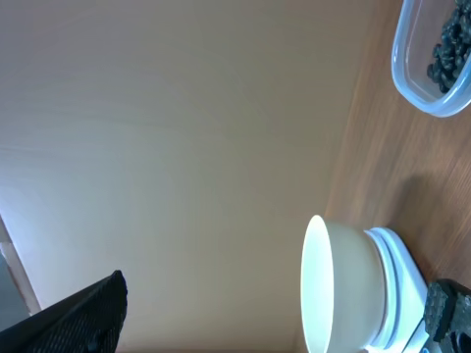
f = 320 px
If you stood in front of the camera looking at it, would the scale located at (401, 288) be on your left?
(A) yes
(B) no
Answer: A
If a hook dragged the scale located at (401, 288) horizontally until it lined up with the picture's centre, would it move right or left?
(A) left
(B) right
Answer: A
